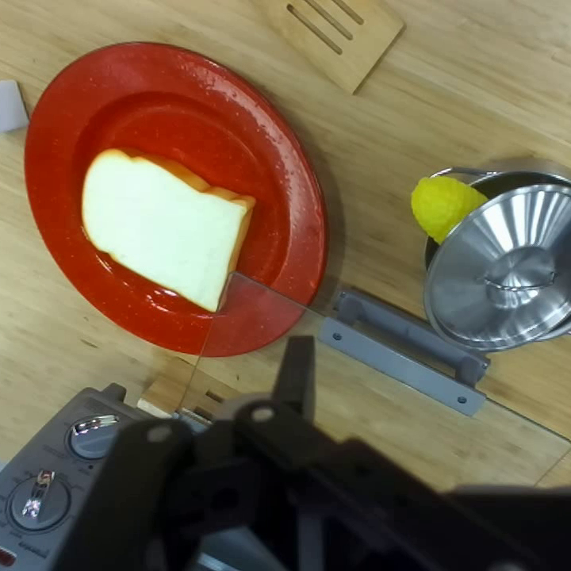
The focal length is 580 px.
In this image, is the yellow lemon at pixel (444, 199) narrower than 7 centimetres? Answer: Yes.
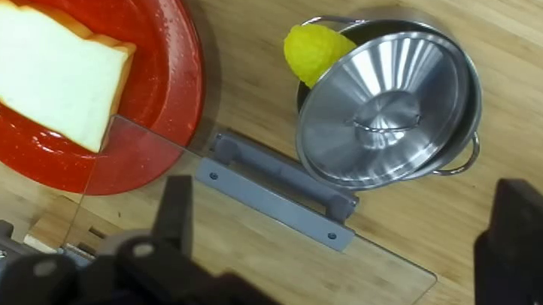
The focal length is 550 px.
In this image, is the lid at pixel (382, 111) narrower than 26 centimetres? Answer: Yes.
